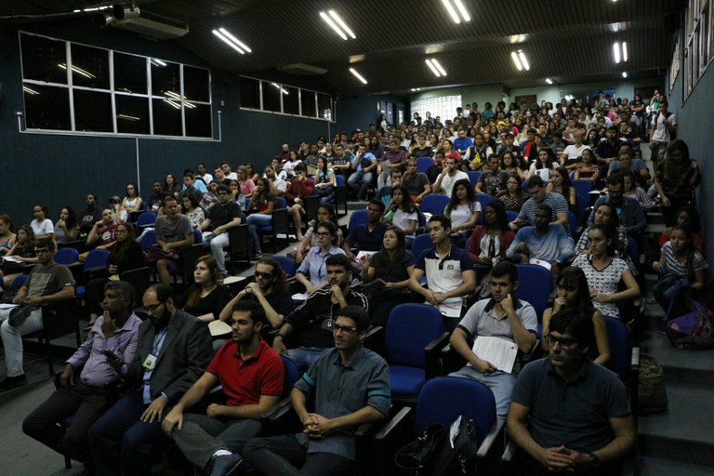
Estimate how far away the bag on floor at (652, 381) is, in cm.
312.7
